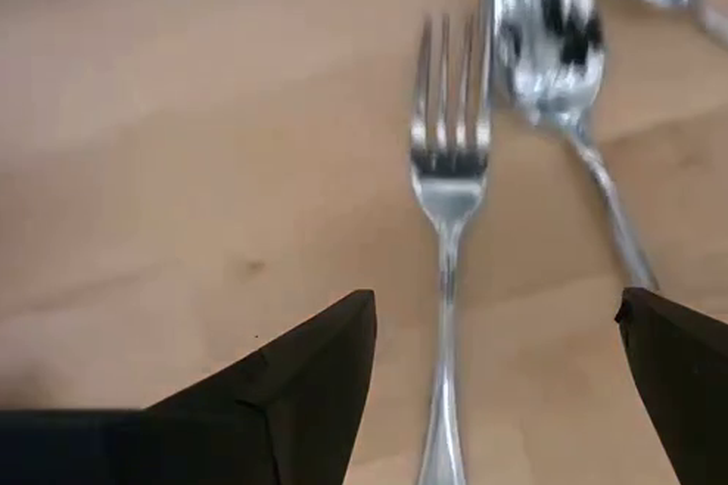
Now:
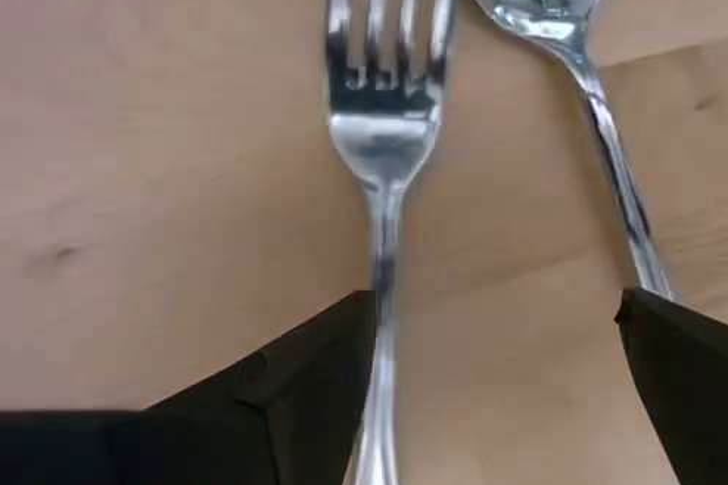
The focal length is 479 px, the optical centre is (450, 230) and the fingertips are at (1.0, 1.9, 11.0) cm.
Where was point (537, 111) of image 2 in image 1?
[556, 176]
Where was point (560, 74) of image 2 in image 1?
[568, 148]
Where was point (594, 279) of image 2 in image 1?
[604, 292]
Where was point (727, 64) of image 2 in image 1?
[704, 132]
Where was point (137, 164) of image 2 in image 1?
[298, 208]
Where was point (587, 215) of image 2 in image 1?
[595, 246]
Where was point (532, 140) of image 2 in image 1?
[551, 194]
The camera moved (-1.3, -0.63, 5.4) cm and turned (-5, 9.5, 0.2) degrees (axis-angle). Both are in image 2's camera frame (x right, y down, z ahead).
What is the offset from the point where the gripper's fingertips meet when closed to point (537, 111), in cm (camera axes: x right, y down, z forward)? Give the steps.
In image 1: (556, 176)
Lens distortion: small
With the camera's turn undone = (556, 176) rotated by (5, -9.5, -0.2) degrees = (475, 135)
Shift in x = 475 - 537 = -62 px
Pixels from centre = 475 - 450 = 25 px
Depth = (focal length × move right - pixels from centre × move ahead) / shift = (479 × (-1.3) - 25 × 5.4) / (-62) = (-622.7 - 135) / (-62) = -757.7 / (-62) = 12.2 cm
Right of the camera = (x - centre x) × depth / focal length = (537 - 450) × 12.2 / 479 = 2.2 cm
Down from the camera = (y - centre y) × depth / focal length = (111 - 230) × 12.2 / 479 = -3.0 cm
From the fingertips = (right, down, depth) - fingertips = (2.2, -3.0, 12.2) - (1.0, 1.9, 11.0) = (1.2, -4.9, 1.2) cm
Would closing now pinch that exact spot? no
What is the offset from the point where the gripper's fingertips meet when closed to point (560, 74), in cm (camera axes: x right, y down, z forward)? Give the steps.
In image 1: (568, 148)
Lens distortion: small
With the camera's turn undone = (568, 148) rotated by (5, -9.5, -0.2) degrees = (487, 107)
Shift in x = 487 - 560 = -73 px
Pixels from centre = 487 - 450 = 37 px
Depth = (focal length × move right - pixels from centre × move ahead) / shift = (479 × (-1.3) - 37 × 5.4) / (-73) = (-622.7 - 199.8) / (-73) = -822.5 / (-73) = 11.3 cm
Right of the camera = (x - centre x) × depth / focal length = (560 - 450) × 11.3 / 479 = 2.6 cm
Down from the camera = (y - centre y) × depth / focal length = (74 - 230) × 11.3 / 479 = -3.7 cm
From the fingertips = (right, down, depth) - fingertips = (2.6, -3.7, 11.3) - (1.0, 1.9, 11.0) = (1.6, -5.6, 0.3) cm
Would closing now pinch that exact spot? no
